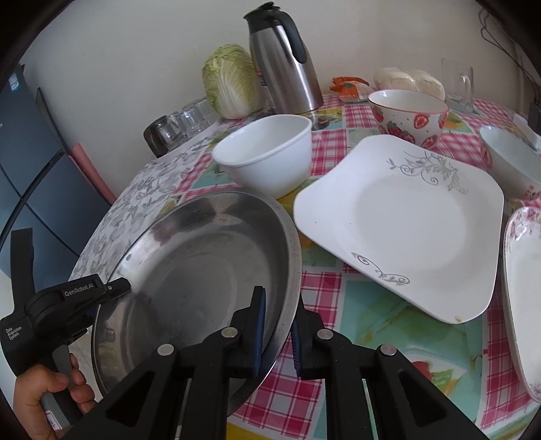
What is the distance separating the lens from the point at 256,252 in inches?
6.78

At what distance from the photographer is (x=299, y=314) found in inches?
3.61

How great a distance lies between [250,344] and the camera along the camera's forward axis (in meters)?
0.075

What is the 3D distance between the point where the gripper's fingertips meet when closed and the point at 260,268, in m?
0.036

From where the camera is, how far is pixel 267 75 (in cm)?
33.9

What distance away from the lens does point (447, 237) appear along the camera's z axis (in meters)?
0.127

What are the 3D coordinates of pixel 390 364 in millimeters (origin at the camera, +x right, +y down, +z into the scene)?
(41, 44, 56)

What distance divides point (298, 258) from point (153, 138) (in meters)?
0.575

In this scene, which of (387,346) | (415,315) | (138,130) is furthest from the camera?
(138,130)

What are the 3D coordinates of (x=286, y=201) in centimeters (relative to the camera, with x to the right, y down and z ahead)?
(1.4, -4.0, 22.3)

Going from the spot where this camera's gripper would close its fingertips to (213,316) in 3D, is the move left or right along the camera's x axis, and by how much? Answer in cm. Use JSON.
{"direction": "left", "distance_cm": 4.8}

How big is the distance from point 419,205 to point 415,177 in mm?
40

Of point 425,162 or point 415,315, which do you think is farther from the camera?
point 425,162

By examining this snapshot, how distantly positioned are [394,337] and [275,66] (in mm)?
474

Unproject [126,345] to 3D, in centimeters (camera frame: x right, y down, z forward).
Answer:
(-15.4, 11.1, 15.4)

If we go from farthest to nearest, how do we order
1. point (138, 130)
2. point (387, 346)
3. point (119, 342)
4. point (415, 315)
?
1. point (138, 130)
2. point (119, 342)
3. point (415, 315)
4. point (387, 346)

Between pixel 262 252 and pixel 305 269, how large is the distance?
0.037 meters

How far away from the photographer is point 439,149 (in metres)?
0.197

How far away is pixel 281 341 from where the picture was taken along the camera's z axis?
88 millimetres

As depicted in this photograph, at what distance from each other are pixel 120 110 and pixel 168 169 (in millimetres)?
681

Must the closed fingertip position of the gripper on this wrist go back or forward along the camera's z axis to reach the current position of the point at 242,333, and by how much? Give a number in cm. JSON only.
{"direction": "back", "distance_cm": 4.9}

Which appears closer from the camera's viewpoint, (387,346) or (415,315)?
(387,346)

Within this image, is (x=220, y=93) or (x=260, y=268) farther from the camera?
(x=220, y=93)

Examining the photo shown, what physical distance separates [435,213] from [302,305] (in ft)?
0.487

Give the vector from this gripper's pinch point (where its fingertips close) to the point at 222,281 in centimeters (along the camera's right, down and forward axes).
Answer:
(-4.5, -0.1, 4.0)

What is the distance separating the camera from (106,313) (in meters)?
0.168

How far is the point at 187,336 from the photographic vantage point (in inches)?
5.75
